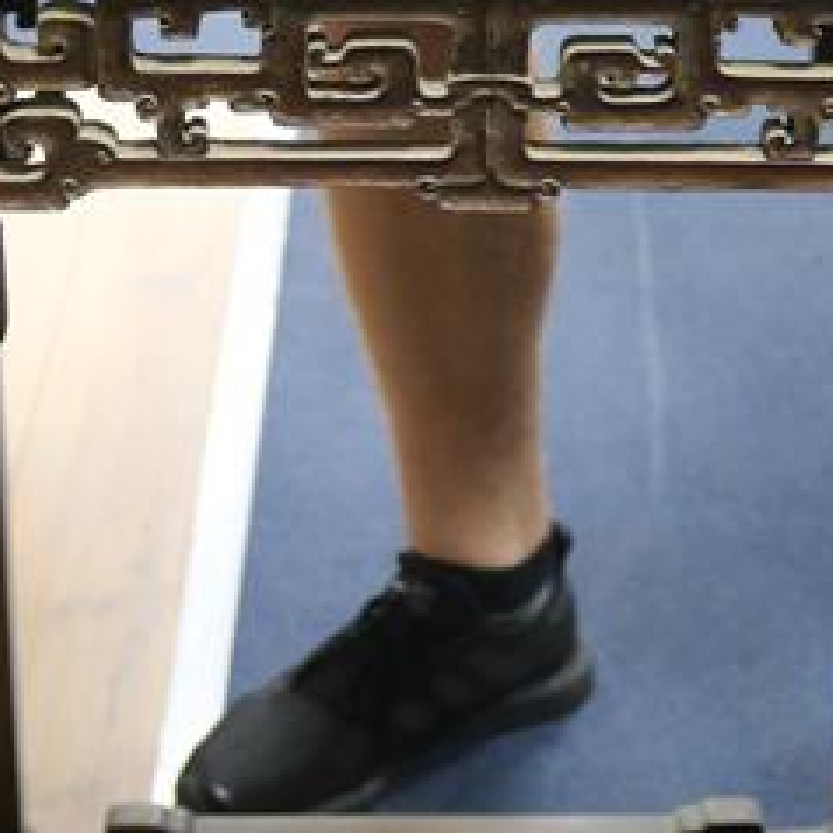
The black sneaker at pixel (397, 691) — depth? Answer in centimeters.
223.7 cm.
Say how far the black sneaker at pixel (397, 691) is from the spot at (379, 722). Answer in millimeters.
20 mm.
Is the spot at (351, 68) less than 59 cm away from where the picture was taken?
Nope.
